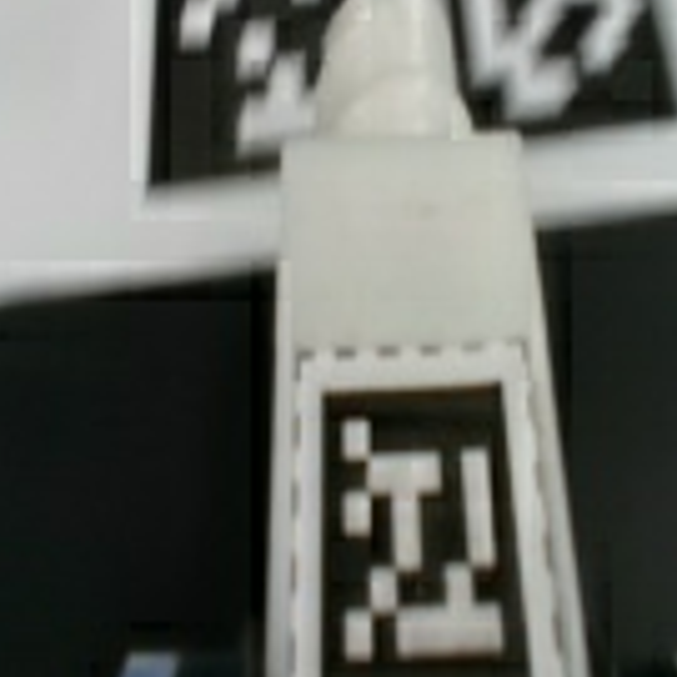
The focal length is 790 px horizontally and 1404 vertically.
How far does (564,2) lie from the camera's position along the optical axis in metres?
0.167

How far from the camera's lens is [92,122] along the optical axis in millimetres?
157

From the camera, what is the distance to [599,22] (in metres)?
0.165

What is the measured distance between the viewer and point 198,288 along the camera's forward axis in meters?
0.143

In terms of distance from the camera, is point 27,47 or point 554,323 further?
point 27,47

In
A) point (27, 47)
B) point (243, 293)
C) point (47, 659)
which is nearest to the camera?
point (47, 659)

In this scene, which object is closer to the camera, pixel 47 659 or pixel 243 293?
pixel 47 659

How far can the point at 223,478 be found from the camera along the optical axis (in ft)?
0.428

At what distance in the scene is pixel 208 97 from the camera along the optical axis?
0.522 feet

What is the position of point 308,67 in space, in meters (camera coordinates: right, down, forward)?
(-0.006, -0.031, 0.162)

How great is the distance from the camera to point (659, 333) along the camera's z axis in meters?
0.139

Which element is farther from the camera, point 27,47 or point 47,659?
point 27,47

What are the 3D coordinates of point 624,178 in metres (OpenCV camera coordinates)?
(0.055, -0.017, 0.150)

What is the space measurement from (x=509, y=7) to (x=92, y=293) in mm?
91

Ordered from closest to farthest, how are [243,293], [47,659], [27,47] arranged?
[47,659] → [243,293] → [27,47]

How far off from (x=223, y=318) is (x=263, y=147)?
24 mm

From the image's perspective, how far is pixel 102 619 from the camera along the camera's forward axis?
0.123 meters

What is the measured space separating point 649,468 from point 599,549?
0.013 m

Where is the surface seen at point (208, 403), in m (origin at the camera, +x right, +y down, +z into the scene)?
(-0.022, 0.006, 0.135)

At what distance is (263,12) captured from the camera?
16.7 cm

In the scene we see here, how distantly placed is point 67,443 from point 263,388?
3.2 centimetres

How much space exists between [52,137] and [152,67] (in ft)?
0.068

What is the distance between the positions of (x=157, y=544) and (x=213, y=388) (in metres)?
0.018
